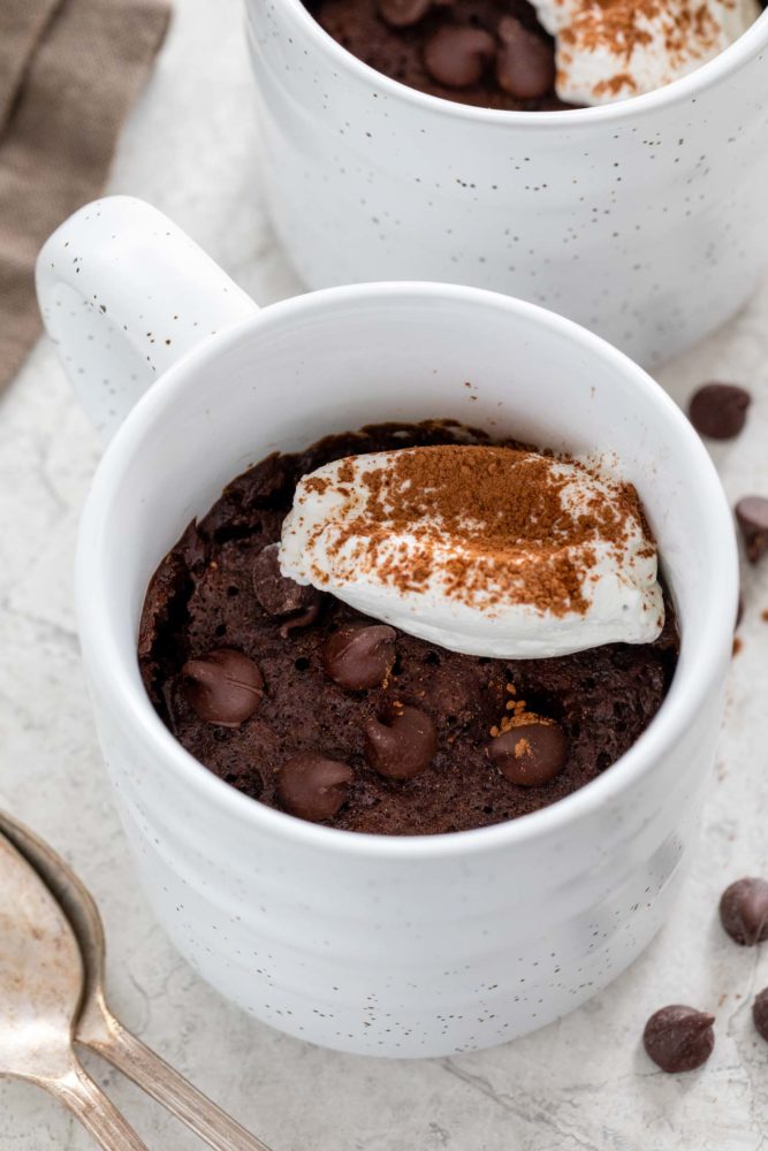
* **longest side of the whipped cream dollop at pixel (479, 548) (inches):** 2
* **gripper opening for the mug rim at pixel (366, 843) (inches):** 3
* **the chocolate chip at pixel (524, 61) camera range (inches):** 16
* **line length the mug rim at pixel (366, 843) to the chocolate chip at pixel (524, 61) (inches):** 6
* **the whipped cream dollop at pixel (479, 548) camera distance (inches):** 13
